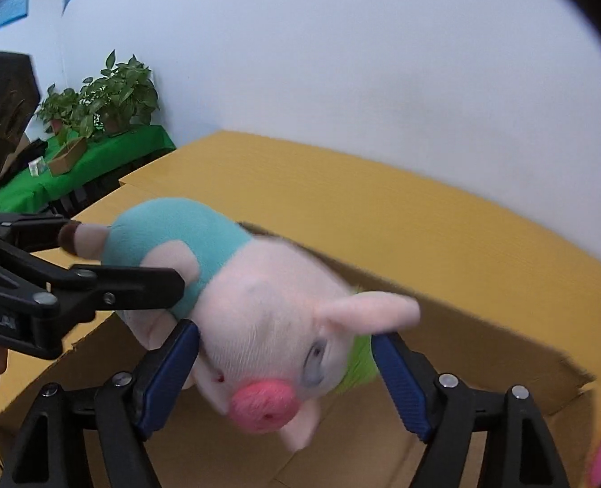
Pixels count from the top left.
The distance between the lens and the spot at pixel (142, 404) is 6.2 cm.
The distance between the lens and the spot at pixel (219, 332) is 11.4 cm.
The distance between the lens and the spot at pixel (94, 132) is 82.6 cm.
The distance between the lens and the spot at pixel (190, 117) is 86.1 cm.
The distance between the lens and the spot at pixel (349, 174) is 57.2 cm.
The distance between the lens and the spot at pixel (438, 173) is 58.6 cm.
